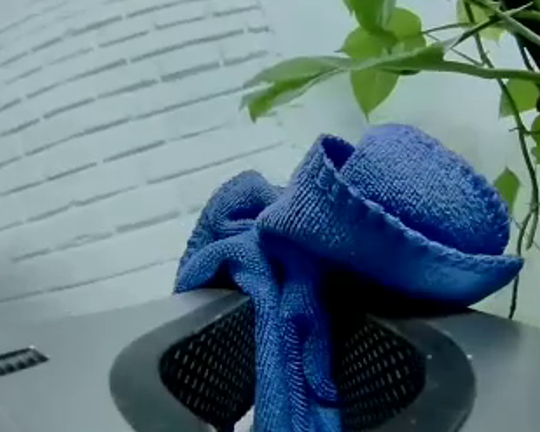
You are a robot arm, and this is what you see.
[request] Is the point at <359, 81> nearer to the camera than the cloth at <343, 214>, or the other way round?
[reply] Looking at the cloth at <343, 214> and the point at <359, 81>, what sits nearer the lens is the cloth at <343, 214>.
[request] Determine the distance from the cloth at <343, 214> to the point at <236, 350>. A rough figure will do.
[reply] A string stretched from the cloth at <343, 214> to the point at <236, 350> would measure 6 cm.
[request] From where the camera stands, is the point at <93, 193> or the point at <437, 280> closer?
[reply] Of the point at <93, 193> and the point at <437, 280>, the camera is closer to the point at <437, 280>.
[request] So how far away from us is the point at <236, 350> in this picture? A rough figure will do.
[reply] The point at <236, 350> has a depth from the camera of 10 cm.
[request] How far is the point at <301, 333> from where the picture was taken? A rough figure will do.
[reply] Relative to the camera, the point at <301, 333> sits at a depth of 10 cm.
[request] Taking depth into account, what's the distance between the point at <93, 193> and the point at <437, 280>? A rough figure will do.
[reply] Taking depth into account, the point at <93, 193> and the point at <437, 280> are 54 cm apart.
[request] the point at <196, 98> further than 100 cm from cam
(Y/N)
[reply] N
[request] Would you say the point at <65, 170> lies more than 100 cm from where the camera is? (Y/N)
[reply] N
